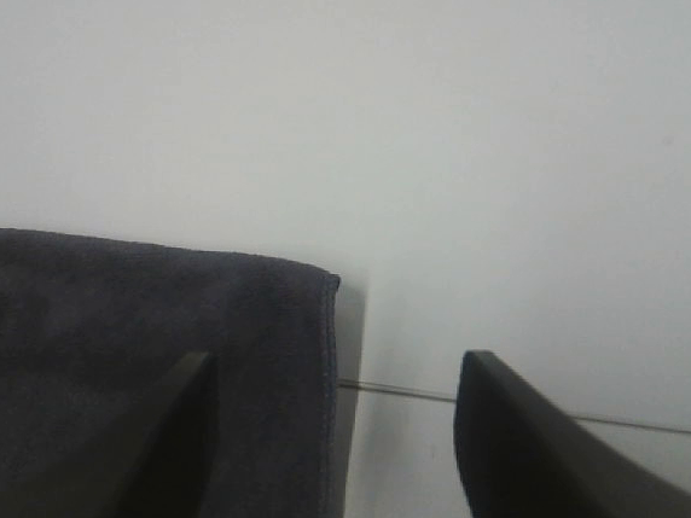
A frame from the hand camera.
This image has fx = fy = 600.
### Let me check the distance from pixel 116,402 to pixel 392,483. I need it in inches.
Roughly 4.1 in

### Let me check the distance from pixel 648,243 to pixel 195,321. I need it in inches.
Roughly 7.0 in

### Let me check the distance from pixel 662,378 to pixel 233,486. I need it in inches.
Roughly 6.0 in

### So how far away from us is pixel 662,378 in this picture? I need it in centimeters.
Roughly 21.3 cm

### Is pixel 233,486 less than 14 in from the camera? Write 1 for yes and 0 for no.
1

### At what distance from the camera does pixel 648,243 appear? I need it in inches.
Roughly 9.4 in

